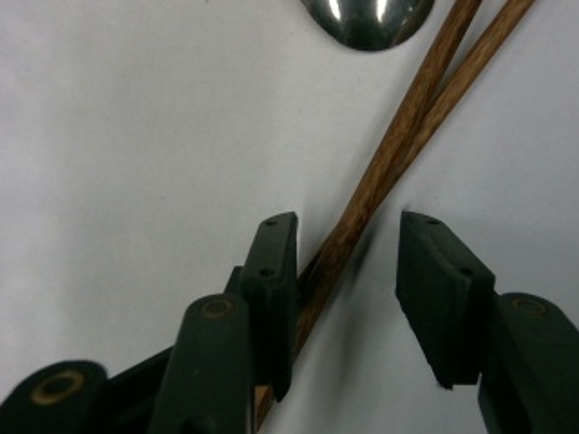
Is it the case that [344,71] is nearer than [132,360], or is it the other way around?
[344,71]

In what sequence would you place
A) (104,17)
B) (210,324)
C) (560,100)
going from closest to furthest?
(210,324)
(560,100)
(104,17)

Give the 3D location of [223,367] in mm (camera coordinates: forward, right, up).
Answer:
(55, -9, -21)

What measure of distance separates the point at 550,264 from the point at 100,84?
0.476 ft

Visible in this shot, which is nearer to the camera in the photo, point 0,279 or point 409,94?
point 409,94

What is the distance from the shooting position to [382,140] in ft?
0.36

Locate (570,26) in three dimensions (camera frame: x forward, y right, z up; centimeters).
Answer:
(9.8, 7.4, 5.0)

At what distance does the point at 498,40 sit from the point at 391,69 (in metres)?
0.03

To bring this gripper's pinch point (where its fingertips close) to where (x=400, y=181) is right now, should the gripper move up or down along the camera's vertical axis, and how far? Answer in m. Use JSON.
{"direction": "up", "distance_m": 0.018}

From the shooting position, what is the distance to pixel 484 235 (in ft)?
0.35

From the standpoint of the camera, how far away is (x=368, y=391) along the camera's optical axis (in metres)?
0.12

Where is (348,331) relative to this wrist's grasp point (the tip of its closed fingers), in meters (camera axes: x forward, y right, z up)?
(0.004, 0.000, -0.027)

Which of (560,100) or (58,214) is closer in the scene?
(560,100)

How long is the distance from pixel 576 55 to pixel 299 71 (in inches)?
2.93

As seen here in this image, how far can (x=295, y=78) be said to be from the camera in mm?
115

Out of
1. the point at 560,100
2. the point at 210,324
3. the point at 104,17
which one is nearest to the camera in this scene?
the point at 210,324

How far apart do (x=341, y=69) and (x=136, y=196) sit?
74 mm

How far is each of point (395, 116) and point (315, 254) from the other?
0.149 ft

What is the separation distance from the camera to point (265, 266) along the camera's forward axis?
75mm

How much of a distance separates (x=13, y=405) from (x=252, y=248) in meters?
0.04

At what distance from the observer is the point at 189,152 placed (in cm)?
12.3

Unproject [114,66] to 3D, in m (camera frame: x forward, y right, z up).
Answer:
(0.127, -0.055, 0.048)

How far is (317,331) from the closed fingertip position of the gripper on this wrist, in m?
0.03

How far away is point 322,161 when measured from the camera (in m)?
0.12

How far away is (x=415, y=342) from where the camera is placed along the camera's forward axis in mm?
112

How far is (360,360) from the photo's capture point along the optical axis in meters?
0.12

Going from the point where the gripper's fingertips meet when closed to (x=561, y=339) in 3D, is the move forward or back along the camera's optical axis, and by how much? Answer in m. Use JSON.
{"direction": "back", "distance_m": 0.056}
